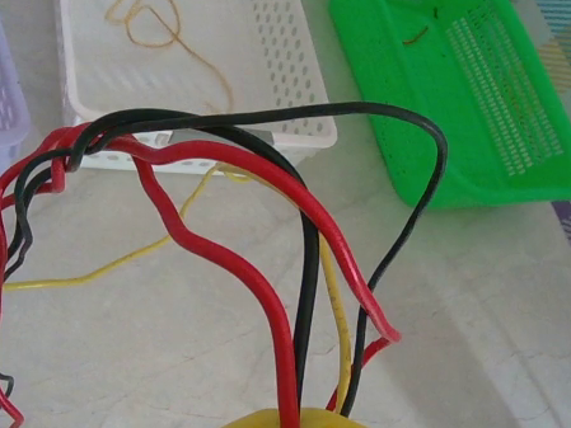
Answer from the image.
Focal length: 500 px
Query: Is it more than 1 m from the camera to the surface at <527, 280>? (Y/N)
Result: N
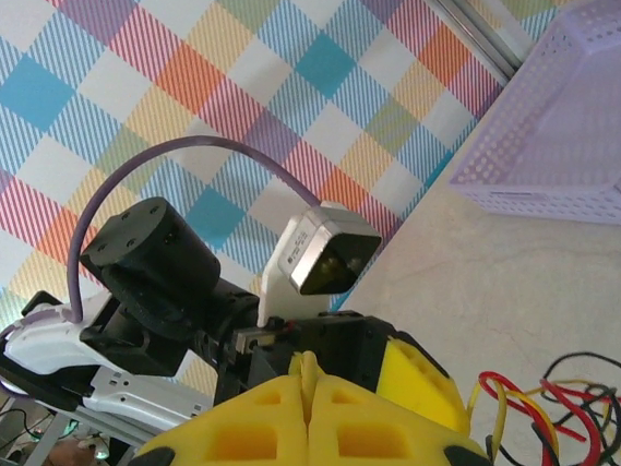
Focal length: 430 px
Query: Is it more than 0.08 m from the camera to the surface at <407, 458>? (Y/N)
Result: N
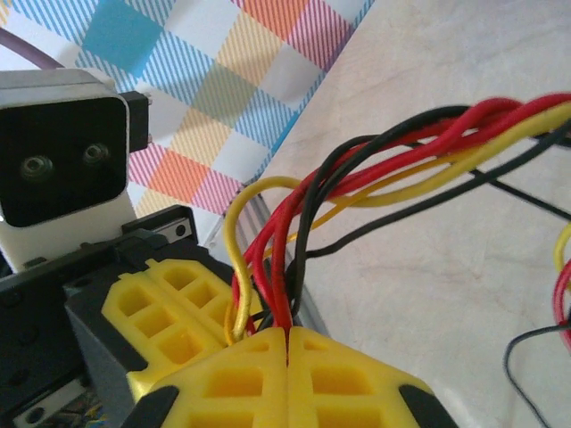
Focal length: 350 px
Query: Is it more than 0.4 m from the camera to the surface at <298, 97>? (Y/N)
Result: Y
